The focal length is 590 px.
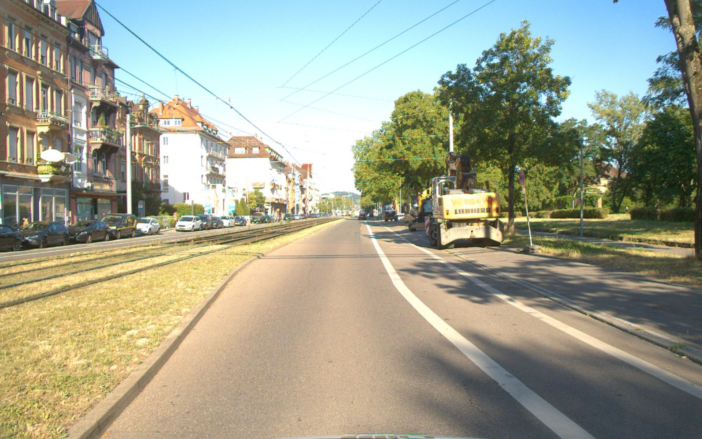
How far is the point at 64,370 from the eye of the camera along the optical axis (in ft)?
17.3

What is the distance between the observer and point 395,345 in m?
7.10

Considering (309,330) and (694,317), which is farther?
(694,317)

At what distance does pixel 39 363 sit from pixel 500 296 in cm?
859

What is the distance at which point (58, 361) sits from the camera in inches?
223

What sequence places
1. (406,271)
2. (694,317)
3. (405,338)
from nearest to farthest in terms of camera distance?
(405,338) < (694,317) < (406,271)

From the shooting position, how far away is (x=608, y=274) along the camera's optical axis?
47.1 ft

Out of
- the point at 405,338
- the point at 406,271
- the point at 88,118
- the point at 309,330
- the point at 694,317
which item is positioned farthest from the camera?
the point at 88,118

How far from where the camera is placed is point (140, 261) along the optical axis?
18.5m

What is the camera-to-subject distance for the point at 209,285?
1204 centimetres

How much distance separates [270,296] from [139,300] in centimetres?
257

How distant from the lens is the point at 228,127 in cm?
3097

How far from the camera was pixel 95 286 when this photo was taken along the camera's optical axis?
1182 cm

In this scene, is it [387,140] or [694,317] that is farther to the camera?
[387,140]

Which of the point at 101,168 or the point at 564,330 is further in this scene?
the point at 101,168

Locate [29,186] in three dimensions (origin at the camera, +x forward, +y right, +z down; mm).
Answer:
(41224, -22833, -1957)

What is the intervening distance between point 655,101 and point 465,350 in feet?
60.2

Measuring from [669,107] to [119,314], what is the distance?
20.2 metres

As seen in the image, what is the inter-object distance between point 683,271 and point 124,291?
11.7 metres

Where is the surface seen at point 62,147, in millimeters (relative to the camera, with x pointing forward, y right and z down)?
(45771, -22812, -5033)

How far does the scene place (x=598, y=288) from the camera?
12.1 m

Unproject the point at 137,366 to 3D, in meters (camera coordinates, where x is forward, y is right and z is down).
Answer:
(5.58, -2.07, 1.35)

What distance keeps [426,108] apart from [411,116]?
1896mm
